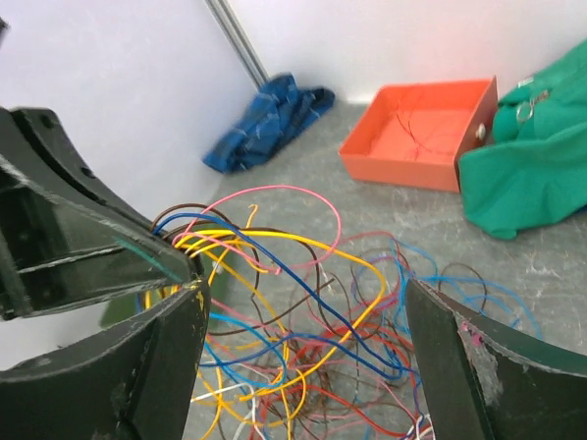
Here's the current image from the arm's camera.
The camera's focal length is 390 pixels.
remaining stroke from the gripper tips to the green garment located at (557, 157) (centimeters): 25.4
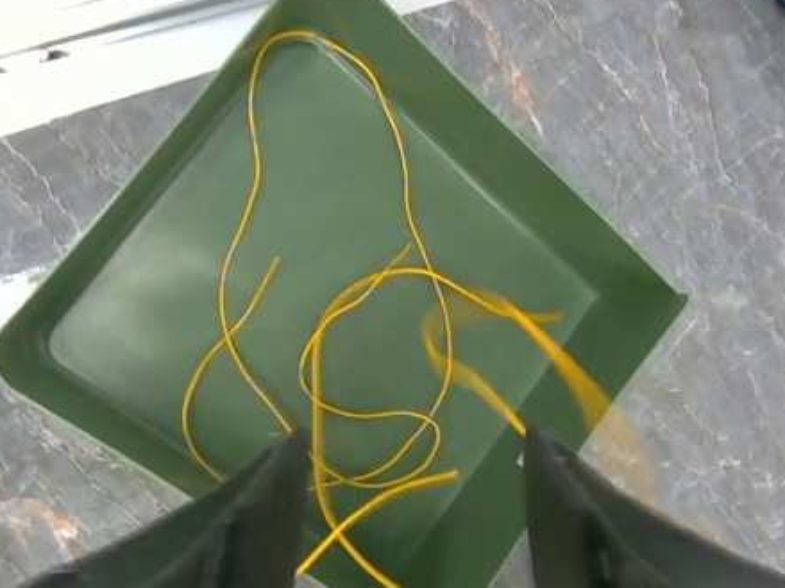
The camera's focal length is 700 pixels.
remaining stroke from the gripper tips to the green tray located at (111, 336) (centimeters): 10.5
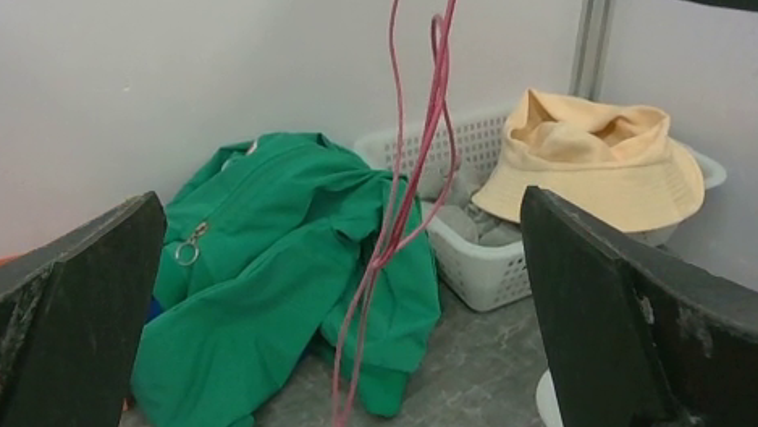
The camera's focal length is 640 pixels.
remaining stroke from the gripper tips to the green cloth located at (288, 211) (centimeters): 22.4
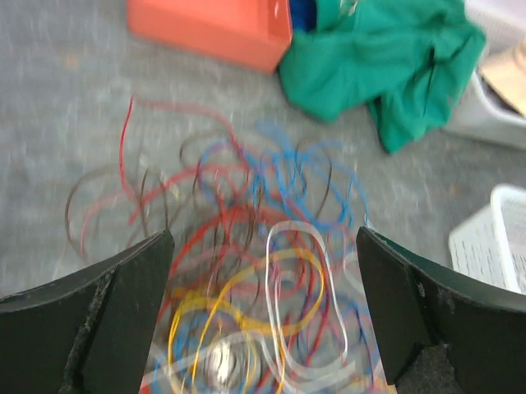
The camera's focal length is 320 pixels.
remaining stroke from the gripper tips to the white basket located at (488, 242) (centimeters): 12.8
